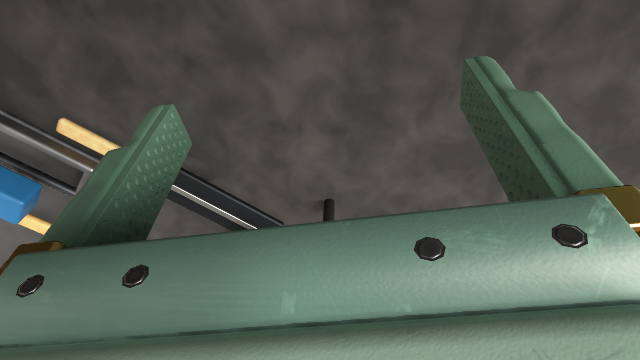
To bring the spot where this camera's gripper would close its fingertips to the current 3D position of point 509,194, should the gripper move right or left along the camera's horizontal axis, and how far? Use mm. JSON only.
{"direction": "right", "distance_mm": 54}

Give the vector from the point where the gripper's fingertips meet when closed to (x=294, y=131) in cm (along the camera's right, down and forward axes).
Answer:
(-2.5, -2.2, 25.1)

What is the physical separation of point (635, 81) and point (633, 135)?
6.3 centimetres

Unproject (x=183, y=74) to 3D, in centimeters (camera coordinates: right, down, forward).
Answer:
(-13.3, -10.3, 36.8)

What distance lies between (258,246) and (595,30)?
0.391m

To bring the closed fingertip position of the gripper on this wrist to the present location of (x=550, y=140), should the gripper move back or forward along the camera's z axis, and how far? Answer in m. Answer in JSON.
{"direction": "back", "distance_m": 0.057}

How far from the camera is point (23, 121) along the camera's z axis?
0.401 metres

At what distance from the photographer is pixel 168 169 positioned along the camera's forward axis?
0.139m

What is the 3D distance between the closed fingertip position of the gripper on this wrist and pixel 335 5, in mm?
214

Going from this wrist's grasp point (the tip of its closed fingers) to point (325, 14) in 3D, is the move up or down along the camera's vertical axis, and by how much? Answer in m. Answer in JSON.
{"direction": "up", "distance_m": 0.115}

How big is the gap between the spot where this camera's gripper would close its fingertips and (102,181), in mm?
79

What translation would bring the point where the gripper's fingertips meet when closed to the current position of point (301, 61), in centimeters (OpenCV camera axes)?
(-1.6, -8.2, 20.6)

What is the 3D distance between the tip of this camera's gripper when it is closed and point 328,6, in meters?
0.214

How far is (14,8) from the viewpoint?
1.108 ft

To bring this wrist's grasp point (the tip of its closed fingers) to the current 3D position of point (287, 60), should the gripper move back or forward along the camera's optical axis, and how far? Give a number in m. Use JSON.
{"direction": "forward", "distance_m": 0.206}

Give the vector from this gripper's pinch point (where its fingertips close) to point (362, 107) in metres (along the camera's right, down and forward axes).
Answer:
(0.045, -0.043, 0.232)

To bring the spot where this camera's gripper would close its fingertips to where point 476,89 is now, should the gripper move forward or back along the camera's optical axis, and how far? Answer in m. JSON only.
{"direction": "back", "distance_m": 0.026}

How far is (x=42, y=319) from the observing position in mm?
63

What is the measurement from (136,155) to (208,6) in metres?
0.254

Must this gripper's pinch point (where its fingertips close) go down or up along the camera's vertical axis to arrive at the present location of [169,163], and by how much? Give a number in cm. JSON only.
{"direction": "down", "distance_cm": 2.4}
